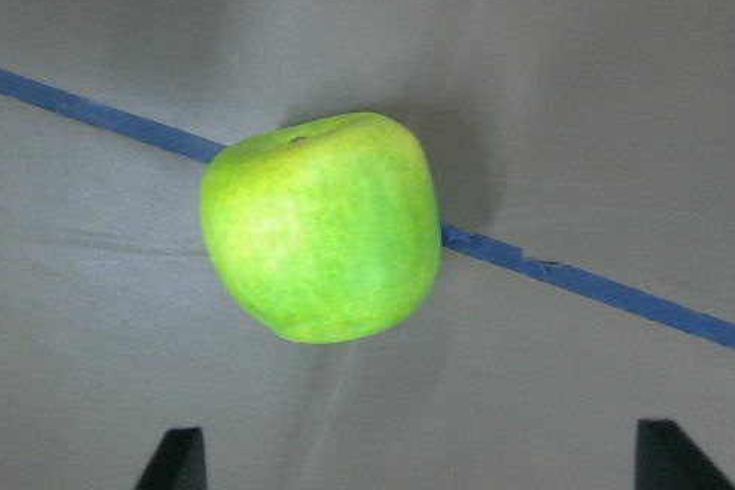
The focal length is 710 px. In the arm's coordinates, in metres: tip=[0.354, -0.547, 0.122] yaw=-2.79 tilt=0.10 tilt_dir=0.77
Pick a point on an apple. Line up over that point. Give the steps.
Apple: pixel (321, 232)
Spot straight below the gripper: (423, 286)
Offset right in the picture ~ -0.029 m
Offset up in the picture ~ 0.037 m
Picture right, in the arm's axes = (cos(yaw), sin(yaw)) = (cos(-2.79), sin(-2.79)) = (-0.939, -0.344)
Picture up, in the arm's axes = (-sin(yaw), cos(yaw)) = (0.344, -0.939)
Move = offset right * picture right + offset up * picture up = -0.029 * (-0.939, -0.344) + 0.037 * (0.344, -0.939) = (0.040, -0.025) m
Goal = tip + move = (0.354, -0.547) + (0.040, -0.025) = (0.394, -0.572) m
Distance to move = sqrt(0.040**2 + (-0.025)**2) = 0.047 m
Lined up before the move (within 0.02 m)? 0.047 >= 0.02, so no
